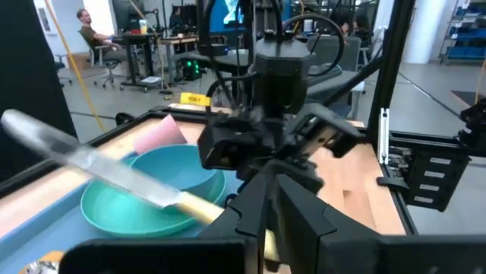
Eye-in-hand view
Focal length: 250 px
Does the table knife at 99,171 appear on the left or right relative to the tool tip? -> left
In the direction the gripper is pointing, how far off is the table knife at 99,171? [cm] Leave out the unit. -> 4.2
